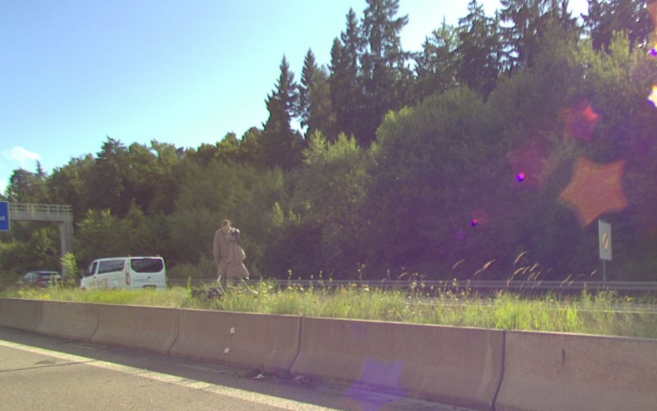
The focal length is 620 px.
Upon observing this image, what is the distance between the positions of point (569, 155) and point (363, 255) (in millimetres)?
17557

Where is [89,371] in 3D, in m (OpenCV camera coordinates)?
(-3.60, 2.47, 9.87)

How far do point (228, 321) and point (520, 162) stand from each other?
22.3 m

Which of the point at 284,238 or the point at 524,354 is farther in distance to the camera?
the point at 284,238

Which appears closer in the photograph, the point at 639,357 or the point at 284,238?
the point at 639,357

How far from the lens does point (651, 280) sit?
998 inches

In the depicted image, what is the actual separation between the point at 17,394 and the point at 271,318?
3355 mm

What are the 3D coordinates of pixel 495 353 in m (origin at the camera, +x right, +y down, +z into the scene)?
(1.79, 1.54, 6.41)

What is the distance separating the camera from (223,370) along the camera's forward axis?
9803mm

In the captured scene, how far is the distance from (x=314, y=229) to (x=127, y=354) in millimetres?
29150

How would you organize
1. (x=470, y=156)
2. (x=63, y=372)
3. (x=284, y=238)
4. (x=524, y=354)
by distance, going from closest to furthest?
(x=524, y=354), (x=63, y=372), (x=470, y=156), (x=284, y=238)

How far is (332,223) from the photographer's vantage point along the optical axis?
40.5 m

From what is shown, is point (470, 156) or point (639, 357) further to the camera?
point (470, 156)

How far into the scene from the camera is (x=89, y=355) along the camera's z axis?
12.0 metres

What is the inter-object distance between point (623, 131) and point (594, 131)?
1568 millimetres

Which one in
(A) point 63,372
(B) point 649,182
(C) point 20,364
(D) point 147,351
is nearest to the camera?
(A) point 63,372

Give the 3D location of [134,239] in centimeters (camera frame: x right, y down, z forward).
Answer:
(-1890, 344, 6487)

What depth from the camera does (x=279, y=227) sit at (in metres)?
43.0

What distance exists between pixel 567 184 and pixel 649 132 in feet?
13.1

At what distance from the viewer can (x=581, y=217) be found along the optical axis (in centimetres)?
3196

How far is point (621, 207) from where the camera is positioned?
27.7m

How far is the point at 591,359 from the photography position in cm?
557

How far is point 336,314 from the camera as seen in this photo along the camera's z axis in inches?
348
